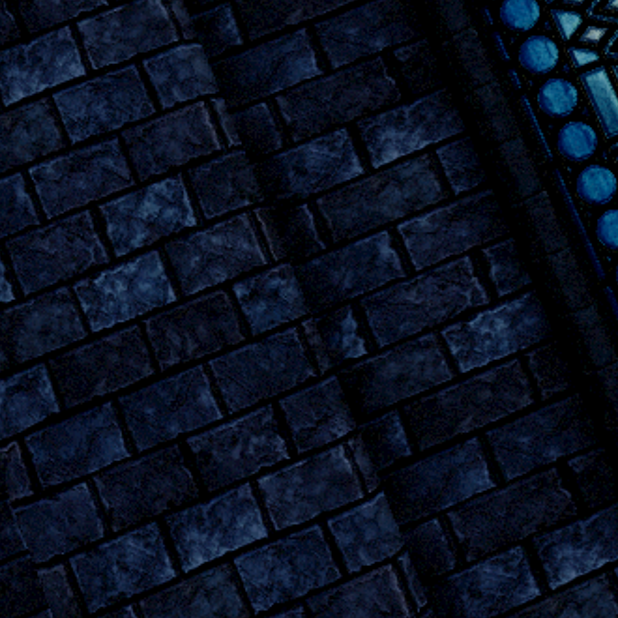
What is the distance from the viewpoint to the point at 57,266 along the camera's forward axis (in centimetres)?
180

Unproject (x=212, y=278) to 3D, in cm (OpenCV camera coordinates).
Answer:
(-29, -10, 180)

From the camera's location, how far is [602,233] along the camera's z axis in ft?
6.73

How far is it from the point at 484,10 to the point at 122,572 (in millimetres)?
2163

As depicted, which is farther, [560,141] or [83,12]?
[560,141]

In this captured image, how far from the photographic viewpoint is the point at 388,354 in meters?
2.03

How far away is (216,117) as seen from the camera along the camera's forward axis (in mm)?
1797

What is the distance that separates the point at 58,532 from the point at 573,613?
1.65 meters

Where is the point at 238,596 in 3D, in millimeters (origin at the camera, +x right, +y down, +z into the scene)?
(-203, 822, 1831)

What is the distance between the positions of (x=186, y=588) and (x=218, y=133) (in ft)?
4.41

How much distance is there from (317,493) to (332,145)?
3.67ft

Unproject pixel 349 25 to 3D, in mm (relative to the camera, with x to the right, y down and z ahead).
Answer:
(140, -993, 1997)

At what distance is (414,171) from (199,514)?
4.21 ft

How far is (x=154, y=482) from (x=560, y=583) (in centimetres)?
136

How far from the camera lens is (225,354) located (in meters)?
1.81

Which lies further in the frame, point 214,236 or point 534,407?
point 534,407

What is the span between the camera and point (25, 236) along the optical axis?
180 centimetres

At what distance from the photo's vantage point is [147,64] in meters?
1.78

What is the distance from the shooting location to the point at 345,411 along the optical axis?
185cm

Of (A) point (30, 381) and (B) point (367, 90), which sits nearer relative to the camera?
(A) point (30, 381)

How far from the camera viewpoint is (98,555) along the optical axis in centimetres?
182
